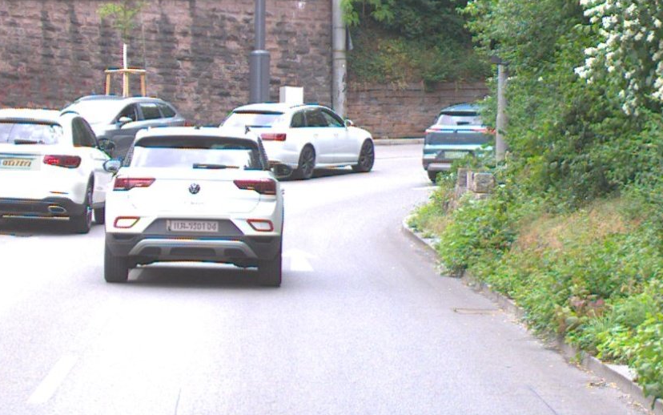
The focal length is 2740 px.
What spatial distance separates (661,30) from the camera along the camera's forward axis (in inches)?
834

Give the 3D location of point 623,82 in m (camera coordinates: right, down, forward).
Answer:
(2.82, -1.20, 26.53)

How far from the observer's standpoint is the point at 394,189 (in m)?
51.2

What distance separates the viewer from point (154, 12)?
2547 inches

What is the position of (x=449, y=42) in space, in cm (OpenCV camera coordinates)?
(323, -450, 7527)

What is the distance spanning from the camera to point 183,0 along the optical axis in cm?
6882

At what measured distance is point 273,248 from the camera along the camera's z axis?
26.2m

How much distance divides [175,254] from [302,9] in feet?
150

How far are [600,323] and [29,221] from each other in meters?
20.1

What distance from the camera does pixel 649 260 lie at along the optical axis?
71.7 feet

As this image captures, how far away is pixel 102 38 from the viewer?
66683 mm

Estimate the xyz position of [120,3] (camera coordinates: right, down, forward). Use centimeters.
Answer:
(-518, -497, 6723)

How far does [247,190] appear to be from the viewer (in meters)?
26.1

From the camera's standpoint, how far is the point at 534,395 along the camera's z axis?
55.5ft

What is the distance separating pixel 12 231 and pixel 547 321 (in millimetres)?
16965
